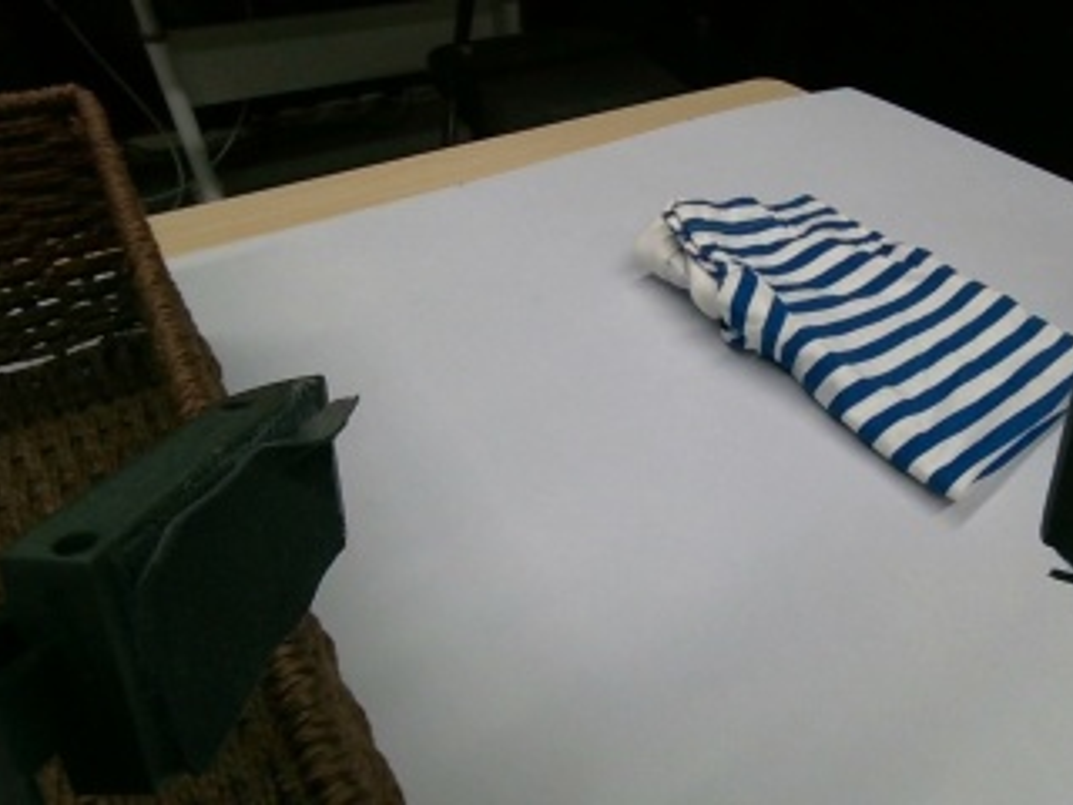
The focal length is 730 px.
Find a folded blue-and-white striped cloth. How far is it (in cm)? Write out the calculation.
Location: (876, 320)
Opposite edges: (671, 205), (1038, 434)
Apparent size = sqrt((1038 - 671)**2 + (434 - 205)**2) = 433 px
Real size ~ 21.5 cm
Distance from the camera = focal length * real size / apparent size = 730 * 21.5 / 433 = 36.2 cm
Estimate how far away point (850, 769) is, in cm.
22.8
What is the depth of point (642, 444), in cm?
32.6
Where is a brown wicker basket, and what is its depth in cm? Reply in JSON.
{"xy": [38, 303], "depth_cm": 31.8}
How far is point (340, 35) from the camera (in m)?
1.444
